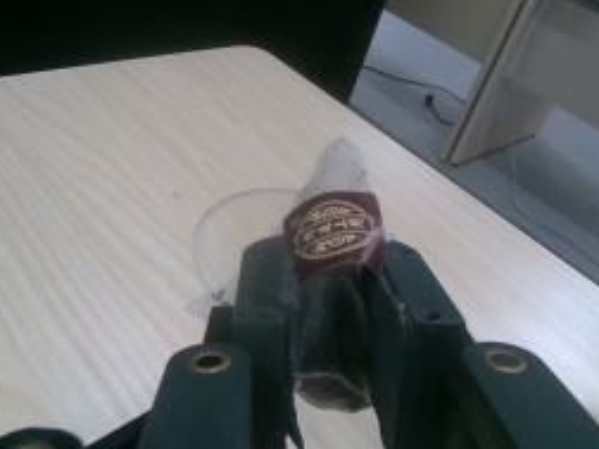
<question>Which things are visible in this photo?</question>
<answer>The photo shows a dark gripper, a small wrapped item with a maroon label, a clear round object, a light wood-grain table, cables on a grey floor and part of another piece of furniture.</answer>
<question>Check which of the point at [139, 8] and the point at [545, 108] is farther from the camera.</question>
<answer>the point at [545, 108]</answer>
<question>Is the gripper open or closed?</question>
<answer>The gripper is closed around an item.</answer>
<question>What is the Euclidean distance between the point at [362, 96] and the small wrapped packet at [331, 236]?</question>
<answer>around 1841 mm</answer>
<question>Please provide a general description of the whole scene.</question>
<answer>A dark gripper is holding a small wrapped item with a maroon label and a pale emblem above a light wood-grain table. A clear, round object lies on the table behind it. In the background, a grey floor with cables and part of another piece of furniture can be seen.</answer>
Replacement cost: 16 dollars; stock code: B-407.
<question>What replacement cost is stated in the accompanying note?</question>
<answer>The stated replacement cost is 16 dollars.</answer>
